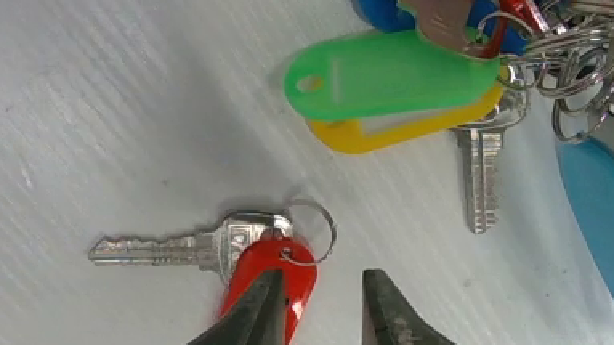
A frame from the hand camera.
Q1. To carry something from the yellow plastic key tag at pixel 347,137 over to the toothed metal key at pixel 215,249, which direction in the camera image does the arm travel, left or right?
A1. left

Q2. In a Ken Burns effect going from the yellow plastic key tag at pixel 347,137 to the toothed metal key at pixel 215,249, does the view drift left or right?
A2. left

